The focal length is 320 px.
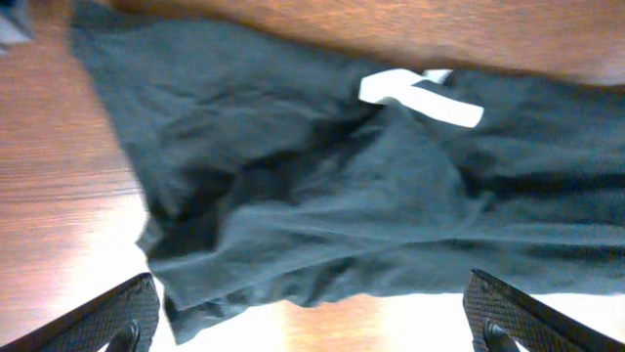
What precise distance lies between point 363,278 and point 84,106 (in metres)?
0.243

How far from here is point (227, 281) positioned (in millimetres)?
216

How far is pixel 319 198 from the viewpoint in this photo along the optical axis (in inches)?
7.42

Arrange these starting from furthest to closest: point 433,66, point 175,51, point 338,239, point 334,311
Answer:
point 334,311
point 338,239
point 433,66
point 175,51

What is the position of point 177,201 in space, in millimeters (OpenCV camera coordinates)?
(-92, 17, 213)

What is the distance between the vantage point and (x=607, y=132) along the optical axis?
211 mm

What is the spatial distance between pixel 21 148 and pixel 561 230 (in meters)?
0.397

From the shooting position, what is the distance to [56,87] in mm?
212

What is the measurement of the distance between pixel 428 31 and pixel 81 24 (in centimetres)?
19.9

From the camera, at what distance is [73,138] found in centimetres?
22.7

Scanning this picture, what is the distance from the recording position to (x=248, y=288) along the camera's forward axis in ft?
0.855

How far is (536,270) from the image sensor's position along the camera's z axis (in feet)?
0.834

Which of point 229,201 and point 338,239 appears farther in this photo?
point 338,239

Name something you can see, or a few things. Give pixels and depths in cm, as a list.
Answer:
- dark grey-green cloth garment [292,196]: 18.8 cm

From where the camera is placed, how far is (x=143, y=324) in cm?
8.7

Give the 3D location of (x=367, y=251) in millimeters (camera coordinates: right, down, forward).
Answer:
(43, 60, 253)

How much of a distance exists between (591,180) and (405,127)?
0.484 ft

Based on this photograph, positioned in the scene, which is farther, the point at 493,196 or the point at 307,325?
the point at 307,325
